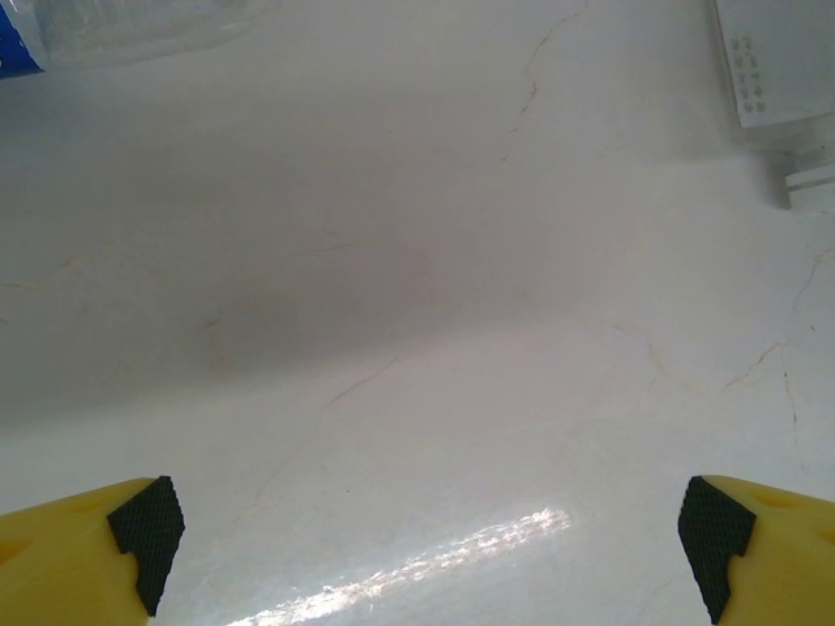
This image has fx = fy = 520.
**Question:** To put the blue-labelled bottle seen at column 118, row 26 dead centre, is aiming the camera a bit more to the right the correct fix?
**Answer:** no

**Question:** Mirror this picture across its horizontal midline: is the white-labelled bottle seen at column 783, row 78 now left or right of centre?
**Answer:** right

**Question:** Answer false or true: the blue-labelled bottle seen at column 118, row 26 is to the left of the white-labelled bottle seen at column 783, row 78.
**Answer:** true

